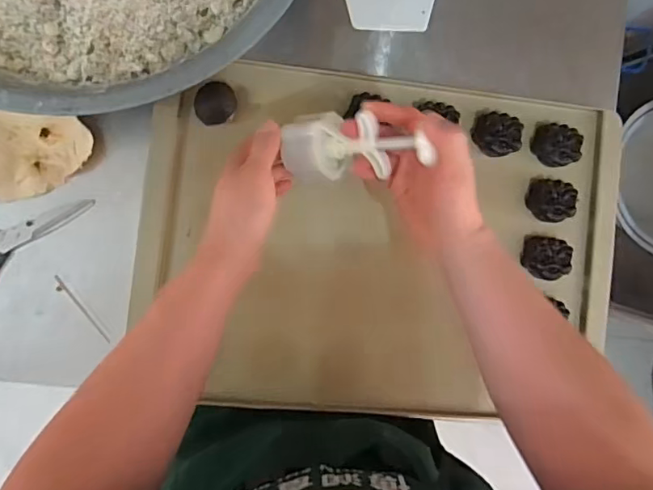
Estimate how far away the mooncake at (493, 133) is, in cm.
63.0
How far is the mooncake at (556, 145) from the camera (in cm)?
64.2
